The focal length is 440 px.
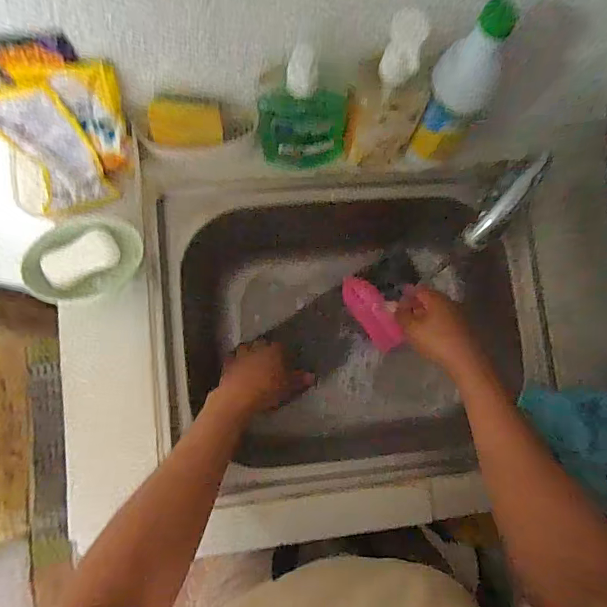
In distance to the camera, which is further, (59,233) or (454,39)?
(59,233)

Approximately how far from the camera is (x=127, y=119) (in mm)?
512

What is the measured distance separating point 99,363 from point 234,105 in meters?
0.33

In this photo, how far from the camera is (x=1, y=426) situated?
51.04 inches

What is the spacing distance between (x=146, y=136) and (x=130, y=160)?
0.125 feet

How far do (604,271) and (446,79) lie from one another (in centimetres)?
28.2

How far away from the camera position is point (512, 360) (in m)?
0.56

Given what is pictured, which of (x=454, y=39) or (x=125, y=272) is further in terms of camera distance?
(x=125, y=272)

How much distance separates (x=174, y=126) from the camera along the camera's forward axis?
1.716 feet

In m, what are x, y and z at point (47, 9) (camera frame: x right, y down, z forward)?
(-0.210, -0.242, 0.418)

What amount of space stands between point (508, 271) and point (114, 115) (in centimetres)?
50.0

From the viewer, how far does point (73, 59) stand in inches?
18.09

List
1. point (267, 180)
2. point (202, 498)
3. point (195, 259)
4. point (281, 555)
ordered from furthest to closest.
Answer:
point (195, 259) → point (267, 180) → point (281, 555) → point (202, 498)

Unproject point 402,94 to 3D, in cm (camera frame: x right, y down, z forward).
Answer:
(10.2, -20.7, 45.8)

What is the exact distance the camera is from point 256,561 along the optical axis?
1.596 feet

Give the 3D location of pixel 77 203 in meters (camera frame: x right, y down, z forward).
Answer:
(-0.253, -0.110, 0.544)

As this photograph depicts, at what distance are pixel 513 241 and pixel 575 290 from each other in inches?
4.01

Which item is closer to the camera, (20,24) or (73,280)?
(20,24)

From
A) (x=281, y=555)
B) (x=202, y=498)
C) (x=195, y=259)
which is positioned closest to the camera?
(x=202, y=498)

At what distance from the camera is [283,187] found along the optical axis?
58.7cm

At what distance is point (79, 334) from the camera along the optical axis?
0.53m

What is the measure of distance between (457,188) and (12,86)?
0.50 metres

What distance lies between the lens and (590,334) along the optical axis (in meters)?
0.50
